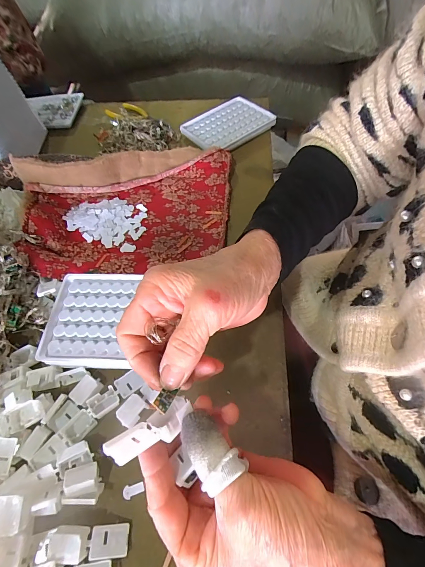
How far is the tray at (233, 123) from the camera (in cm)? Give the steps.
Opposite edges: (195, 145), (266, 109)
Real size ≈ 13.1 cm
Size in the image = √((266 - 195)² + (145 - 109)²) = 80 px
Focal length ≈ 290 px
Depth = focal length × real size / size in the image = 290 × 13.1 / 80 = 47.5 cm
